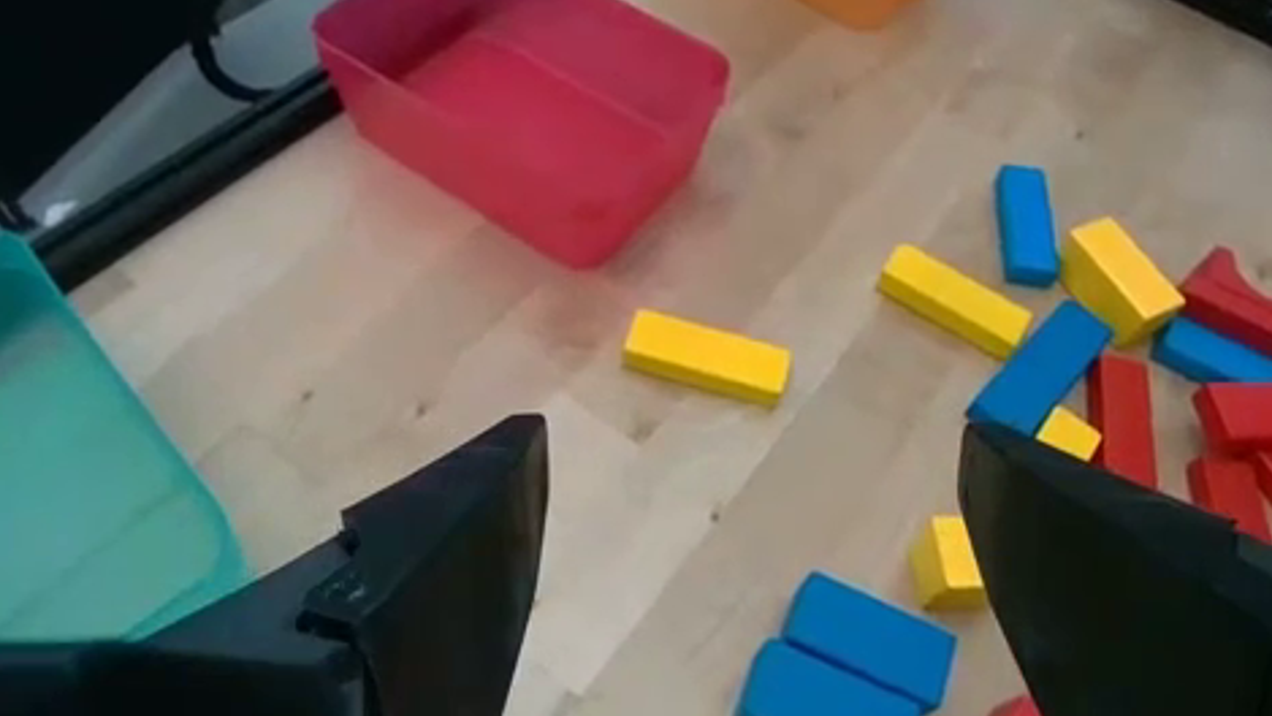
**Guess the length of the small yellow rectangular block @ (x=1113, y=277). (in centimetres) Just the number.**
6.4

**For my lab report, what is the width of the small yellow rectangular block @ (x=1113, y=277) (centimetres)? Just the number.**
3.8

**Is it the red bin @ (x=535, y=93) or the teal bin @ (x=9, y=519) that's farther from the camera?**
red bin

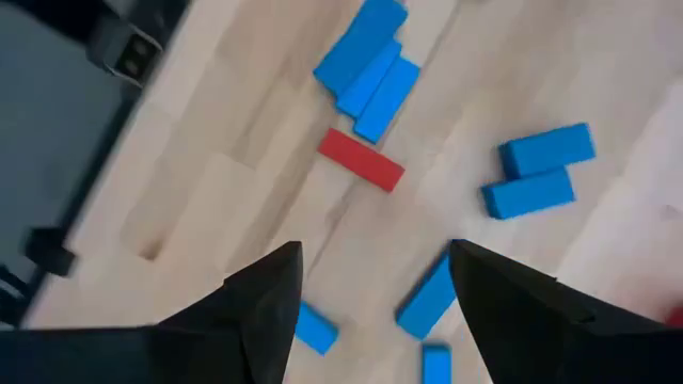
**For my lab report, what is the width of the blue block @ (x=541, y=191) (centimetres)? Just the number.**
2.8

